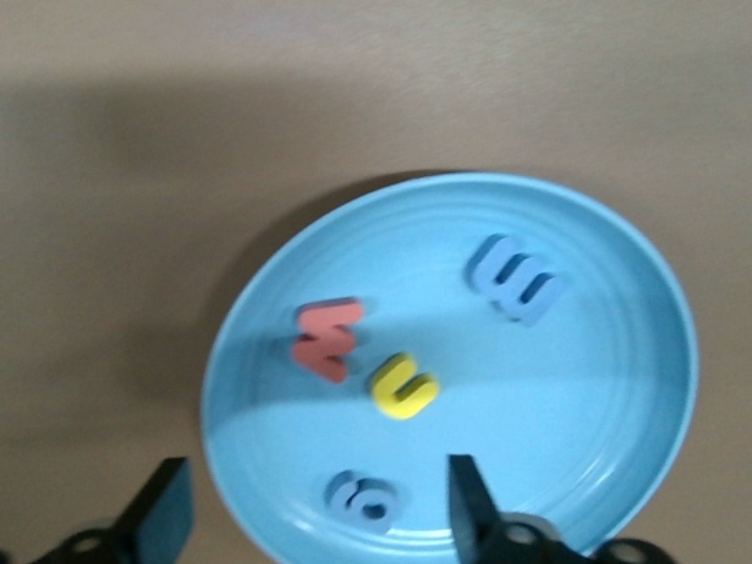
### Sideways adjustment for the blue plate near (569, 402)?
Estimate: 106 mm to the right.

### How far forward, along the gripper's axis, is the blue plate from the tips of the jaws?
I'd say 69 mm.

